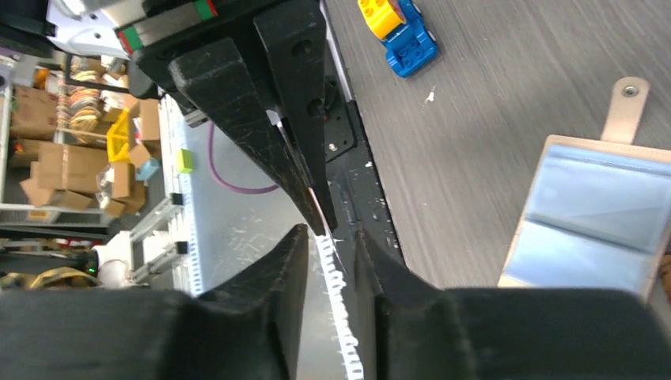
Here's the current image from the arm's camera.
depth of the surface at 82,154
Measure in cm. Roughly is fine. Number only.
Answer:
266
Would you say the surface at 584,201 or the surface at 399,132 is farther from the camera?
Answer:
surface at 399,132
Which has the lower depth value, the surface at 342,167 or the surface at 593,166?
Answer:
surface at 593,166
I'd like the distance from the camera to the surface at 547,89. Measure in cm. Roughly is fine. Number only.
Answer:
33
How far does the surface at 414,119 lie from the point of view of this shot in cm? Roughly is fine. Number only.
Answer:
43
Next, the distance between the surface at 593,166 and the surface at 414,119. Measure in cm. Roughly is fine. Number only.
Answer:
19
